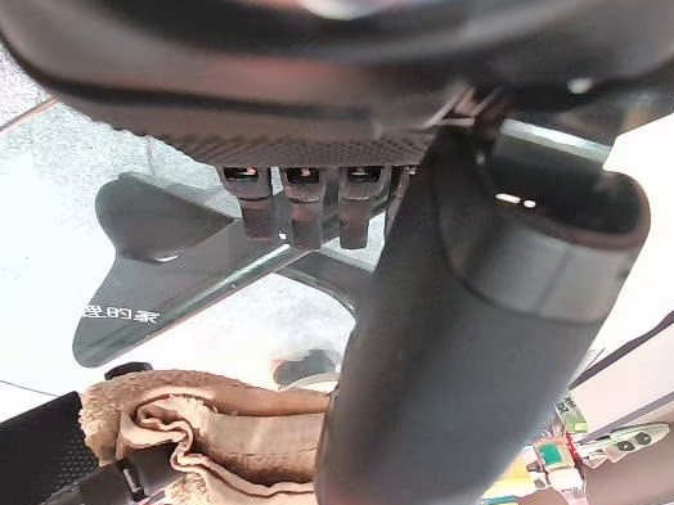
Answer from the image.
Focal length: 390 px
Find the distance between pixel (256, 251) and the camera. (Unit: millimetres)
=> 441
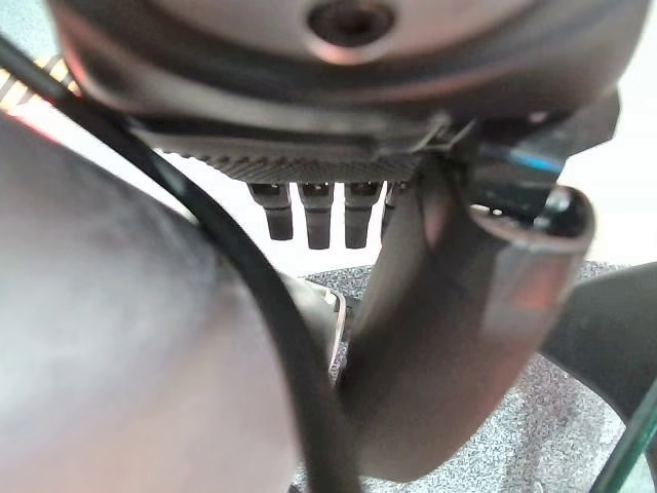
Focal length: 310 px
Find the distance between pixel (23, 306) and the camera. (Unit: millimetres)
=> 54
